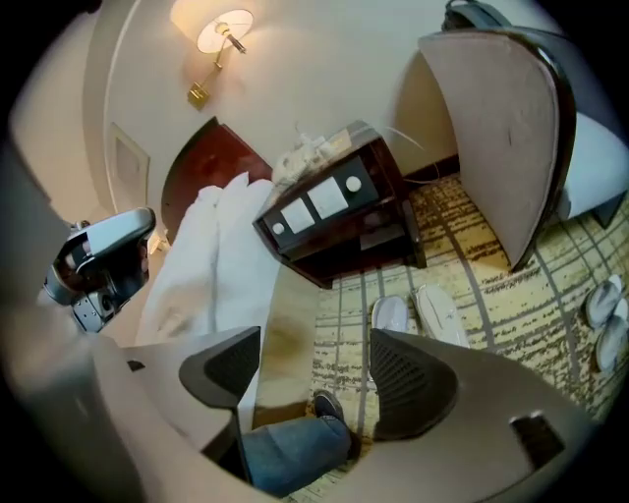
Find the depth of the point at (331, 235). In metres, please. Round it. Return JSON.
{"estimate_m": 0.46}
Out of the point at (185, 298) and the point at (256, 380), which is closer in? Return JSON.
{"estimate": "point at (185, 298)"}
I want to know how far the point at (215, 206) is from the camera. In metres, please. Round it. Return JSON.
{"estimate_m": 0.62}
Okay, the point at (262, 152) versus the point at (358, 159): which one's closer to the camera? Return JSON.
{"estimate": "point at (358, 159)"}
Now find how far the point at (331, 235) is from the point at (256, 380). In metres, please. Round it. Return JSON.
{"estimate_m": 0.54}
